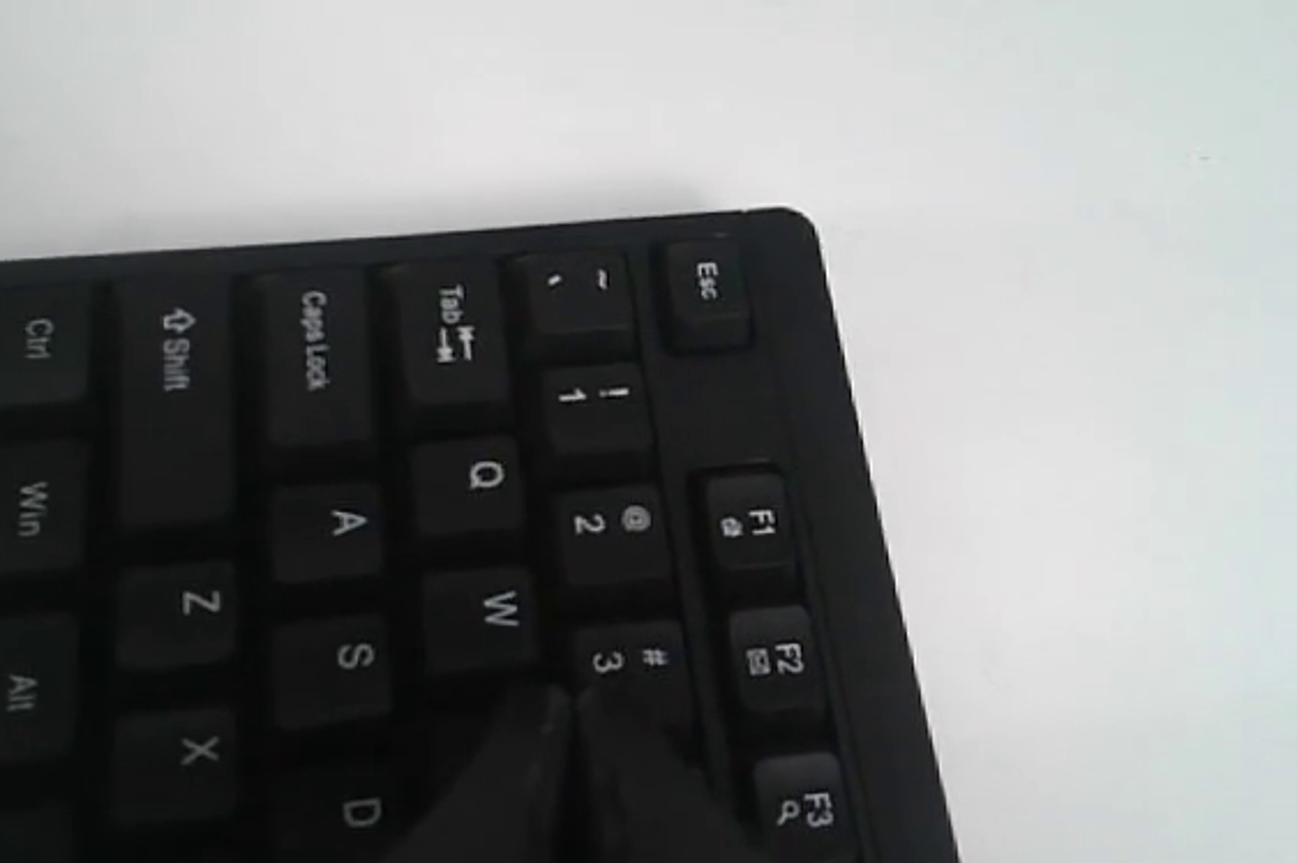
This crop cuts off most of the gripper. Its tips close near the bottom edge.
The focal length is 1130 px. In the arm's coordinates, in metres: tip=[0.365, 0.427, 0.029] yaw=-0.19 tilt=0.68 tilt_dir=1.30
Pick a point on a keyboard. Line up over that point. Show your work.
Keyboard: at (213, 531)
Going straight down, the gripper lands at: (540, 842)
Gap right in the image ≈ -0.045 m
Gap up in the image ≈ 0.038 m
Image right, in the arm's axes = (cos(yaw), sin(yaw)) = (cos(-0.19), sin(-0.19)) = (0.982, -0.189)
Image up, in the arm's axes = (-sin(yaw), cos(yaw)) = (0.189, 0.982)
Move = gap right × image right + gap up × image up = -0.045 × (0.982, -0.189) + 0.038 × (0.189, 0.982) = (-0.037, 0.046) m
New position = tip + move = (0.365, 0.427) + (-0.037, 0.046) = (0.328, 0.473) m
Length of the move = √((-0.037)² + 0.046²) = 0.059 m
Lined up already (within 0.02 m)? 0.059 ≥ 0.02, so no
